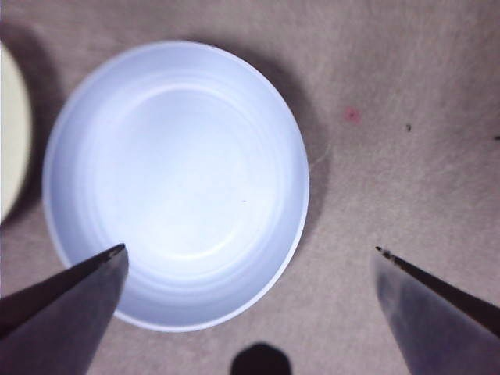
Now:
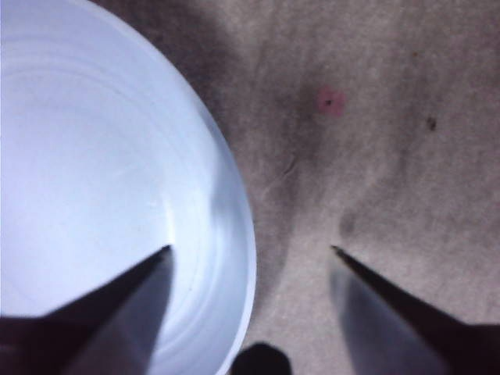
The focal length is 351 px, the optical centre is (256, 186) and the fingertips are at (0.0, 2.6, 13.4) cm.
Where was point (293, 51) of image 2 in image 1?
[333, 88]
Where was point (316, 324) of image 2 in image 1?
[340, 255]
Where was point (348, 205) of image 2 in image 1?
[362, 173]
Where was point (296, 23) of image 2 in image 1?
[335, 74]
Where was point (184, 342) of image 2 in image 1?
[249, 268]
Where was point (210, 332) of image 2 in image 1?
[268, 258]
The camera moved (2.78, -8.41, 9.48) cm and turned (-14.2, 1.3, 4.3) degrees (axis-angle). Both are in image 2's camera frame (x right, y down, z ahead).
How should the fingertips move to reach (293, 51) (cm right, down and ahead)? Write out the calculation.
In image 1: (333, 88)
Lens distortion: small
With the camera's turn undone = (333, 88) rotated by (14.2, -1.3, -4.3) degrees = (321, -20)
Disparity in y = -20 - 51 = -71 px
Pixels from centre = -20 - 186 = -206 px
Depth = (focal length × move down - pixels from centre × move ahead) / disparity = (351 × (-8.41) - (-206) × 9.48) / (-71) = (-2951.91 - (-1952.88)) / (-71) = -999.03 / (-71) = 14.1 cm
Right of the camera = (x - centre x) × depth / focal length = (293 - 256) × 14.1 / 351 = 1.5 cm
Down from the camera = (y - centre y) × depth / focal length = (51 - 186) × 14.1 / 351 = -5.4 cm
From the fingertips = (right, down, depth) - fingertips = (1.5, -5.4, 14.1) - (0.0, 2.6, 13.4) = (1.5, -8.0, 0.7) cm
Between the fingers? no
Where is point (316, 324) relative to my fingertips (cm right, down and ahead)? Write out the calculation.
In image 1: (340, 255)
Lens distortion: small
With the camera's turn undone = (340, 255) rotated by (14.2, -1.3, -4.3) degrees = (332, 161)
Disparity in y = 161 - 324 = -163 px
Pixels from centre = 161 - 186 = -25 px
Depth = (focal length × move down - pixels from centre × move ahead) / disparity = (351 × (-8.41) - (-25) × 9.48) / (-163) = (-2951.91 - (-237)) / (-163) = -2714.91 / (-163) = 16.7 cm
Right of the camera = (x - centre x) × depth / focal length = (316 - 256) × 16.7 / 351 = 2.9 cm
Down from the camera = (y - centre y) × depth / focal length = (324 - 186) × 16.7 / 351 = 6.6 cm
From the fingertips = (right, down, depth) - fingertips = (2.9, 6.6, 16.7) - (0.0, 2.6, 13.4) = (2.9, 4.0, 3.3) cm
Between the fingers? no
